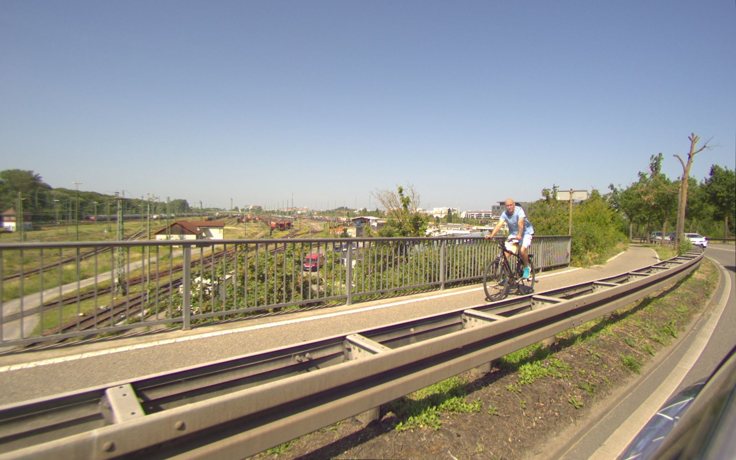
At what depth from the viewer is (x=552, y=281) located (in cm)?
896

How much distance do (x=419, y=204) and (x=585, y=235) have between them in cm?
611

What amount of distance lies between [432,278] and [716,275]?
9.87m

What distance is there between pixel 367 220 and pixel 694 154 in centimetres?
1437

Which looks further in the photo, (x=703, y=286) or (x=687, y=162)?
(x=687, y=162)

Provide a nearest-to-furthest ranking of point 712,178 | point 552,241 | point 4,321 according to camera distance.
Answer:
point 552,241 < point 4,321 < point 712,178

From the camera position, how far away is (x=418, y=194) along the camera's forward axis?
14672 mm

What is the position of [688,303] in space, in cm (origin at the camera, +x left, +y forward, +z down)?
(-588, 687, 135)

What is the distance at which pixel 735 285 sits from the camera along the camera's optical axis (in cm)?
1047

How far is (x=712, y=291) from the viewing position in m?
8.90

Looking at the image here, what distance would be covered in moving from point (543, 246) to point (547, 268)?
863 mm

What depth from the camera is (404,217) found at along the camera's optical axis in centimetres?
1470

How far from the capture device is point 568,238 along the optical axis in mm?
12026

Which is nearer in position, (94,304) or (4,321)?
(4,321)

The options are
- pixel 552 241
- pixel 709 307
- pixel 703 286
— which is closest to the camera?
pixel 709 307

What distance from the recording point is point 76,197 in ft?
171

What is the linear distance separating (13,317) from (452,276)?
4180cm

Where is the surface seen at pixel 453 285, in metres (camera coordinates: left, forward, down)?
(-1.85, 7.82, 1.18)

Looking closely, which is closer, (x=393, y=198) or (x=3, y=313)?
(x=393, y=198)

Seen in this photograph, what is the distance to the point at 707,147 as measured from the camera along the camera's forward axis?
1602cm

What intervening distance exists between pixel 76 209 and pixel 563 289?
61969 mm

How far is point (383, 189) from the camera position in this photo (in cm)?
1691

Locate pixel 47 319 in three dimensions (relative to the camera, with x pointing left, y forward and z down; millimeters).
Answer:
(26818, 32363, 7675)
